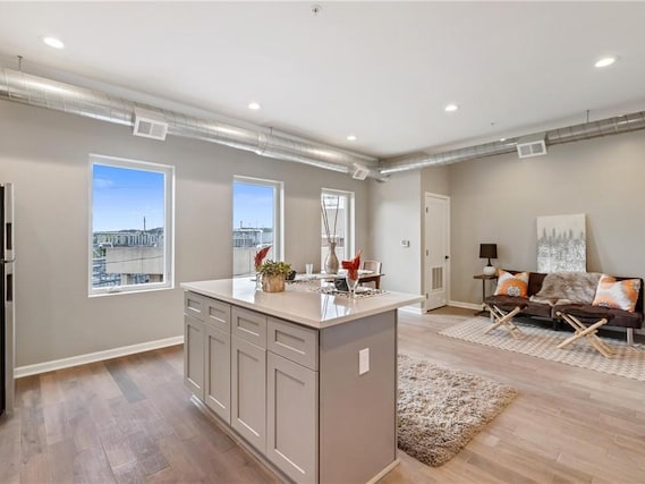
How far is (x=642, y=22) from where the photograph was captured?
7.94ft

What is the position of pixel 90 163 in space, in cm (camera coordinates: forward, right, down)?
(351, -251, -84)

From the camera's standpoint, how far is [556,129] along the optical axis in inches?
169

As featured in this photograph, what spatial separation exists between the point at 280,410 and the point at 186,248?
298 centimetres

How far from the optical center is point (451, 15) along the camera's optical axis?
7.52ft

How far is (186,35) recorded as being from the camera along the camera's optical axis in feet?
7.99

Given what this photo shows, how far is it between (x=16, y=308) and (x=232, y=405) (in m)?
2.56

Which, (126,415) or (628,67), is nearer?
(126,415)

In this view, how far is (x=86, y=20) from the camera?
2.23m

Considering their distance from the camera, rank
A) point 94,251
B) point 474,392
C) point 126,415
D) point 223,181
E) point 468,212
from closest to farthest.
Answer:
1. point 126,415
2. point 474,392
3. point 94,251
4. point 223,181
5. point 468,212

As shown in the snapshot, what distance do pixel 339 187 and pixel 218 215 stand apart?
2.53 metres

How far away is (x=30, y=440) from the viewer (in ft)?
7.06

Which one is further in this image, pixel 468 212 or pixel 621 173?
pixel 468 212

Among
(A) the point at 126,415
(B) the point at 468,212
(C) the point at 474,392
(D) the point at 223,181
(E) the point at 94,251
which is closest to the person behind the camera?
(A) the point at 126,415

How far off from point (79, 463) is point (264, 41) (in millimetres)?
3089

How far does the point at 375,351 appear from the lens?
1897 millimetres

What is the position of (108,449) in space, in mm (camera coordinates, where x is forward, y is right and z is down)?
(2097, -1377, 1331)

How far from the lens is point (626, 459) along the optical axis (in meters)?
2.11

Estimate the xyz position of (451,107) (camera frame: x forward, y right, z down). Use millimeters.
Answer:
(3908, 1477, -1549)

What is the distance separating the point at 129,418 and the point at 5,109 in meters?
3.03

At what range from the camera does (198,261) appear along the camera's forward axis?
4.34 metres

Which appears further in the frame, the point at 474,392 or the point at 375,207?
the point at 375,207

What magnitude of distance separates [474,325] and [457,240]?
1.97 m
